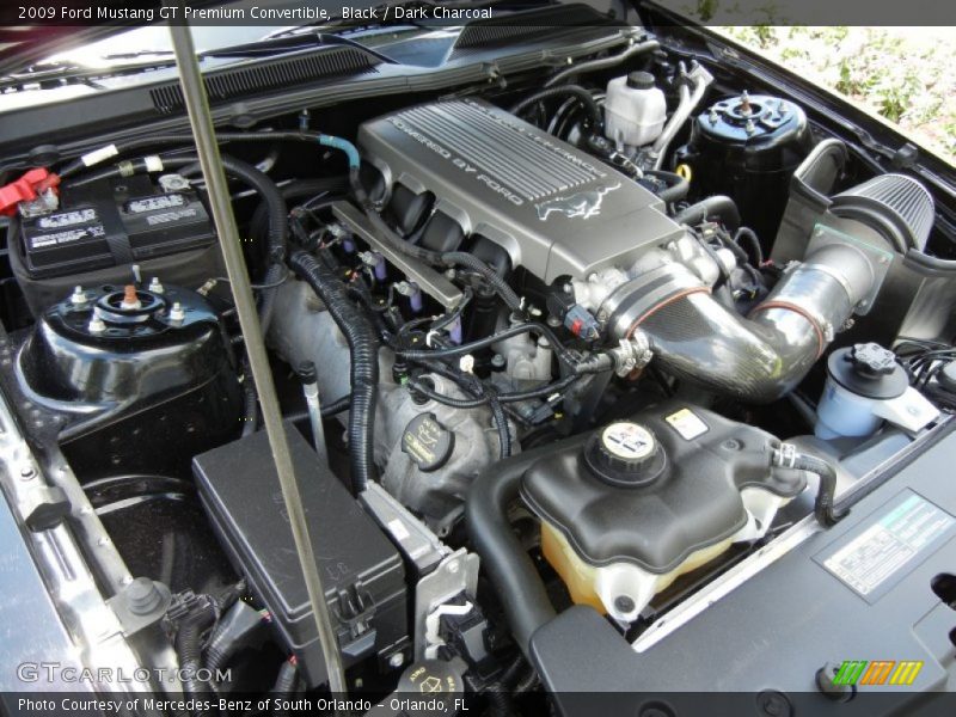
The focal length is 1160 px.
Please report the distance between the lens and the black air filter. (Unit: centimetres) Digits only.
197
How far is the carbon fiber intake tube at column 761, row 334 located from the black air filter at column 890, row 209 (centimetres)? Digits only.
41
Measure how far the hood prop rod at column 256, row 339 and the surface at column 110, row 322 are from each other. (Unit: centimetres) Digits only.
71
how far apart the surface at column 586, row 469 and the surface at column 118, row 380
(Unit: centimetres) Digits only.
67
